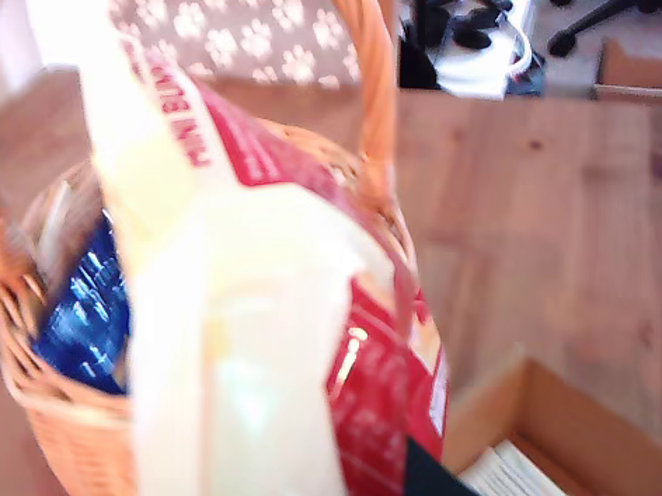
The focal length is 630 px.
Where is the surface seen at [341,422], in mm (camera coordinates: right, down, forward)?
(1, 20, 72)

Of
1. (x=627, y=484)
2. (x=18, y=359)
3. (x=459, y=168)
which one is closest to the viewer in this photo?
(x=18, y=359)

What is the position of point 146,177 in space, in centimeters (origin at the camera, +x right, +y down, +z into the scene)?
(-2.4, -0.9, 8.2)

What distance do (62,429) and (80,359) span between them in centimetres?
4.3

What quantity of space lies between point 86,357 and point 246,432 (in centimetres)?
21.4

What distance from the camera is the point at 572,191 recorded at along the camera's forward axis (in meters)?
0.468

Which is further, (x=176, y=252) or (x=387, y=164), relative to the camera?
(x=387, y=164)

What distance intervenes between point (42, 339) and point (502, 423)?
0.225 metres

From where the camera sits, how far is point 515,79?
1423 mm

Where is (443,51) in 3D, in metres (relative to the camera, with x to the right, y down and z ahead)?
(0.235, -0.410, 1.366)

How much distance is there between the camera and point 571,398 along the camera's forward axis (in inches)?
11.74

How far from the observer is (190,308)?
70 mm

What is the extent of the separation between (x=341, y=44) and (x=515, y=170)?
0.213 metres

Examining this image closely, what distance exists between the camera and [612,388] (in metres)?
0.345

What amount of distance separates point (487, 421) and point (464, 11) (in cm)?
131.9

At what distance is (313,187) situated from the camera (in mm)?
90

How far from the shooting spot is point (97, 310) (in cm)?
26.6

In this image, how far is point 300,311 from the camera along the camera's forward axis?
73mm

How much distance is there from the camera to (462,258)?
0.428 meters

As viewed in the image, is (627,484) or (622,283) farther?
(622,283)

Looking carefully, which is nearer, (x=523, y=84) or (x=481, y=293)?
(x=481, y=293)

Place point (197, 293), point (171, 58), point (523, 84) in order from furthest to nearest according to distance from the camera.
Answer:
point (523, 84)
point (171, 58)
point (197, 293)

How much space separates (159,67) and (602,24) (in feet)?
7.663
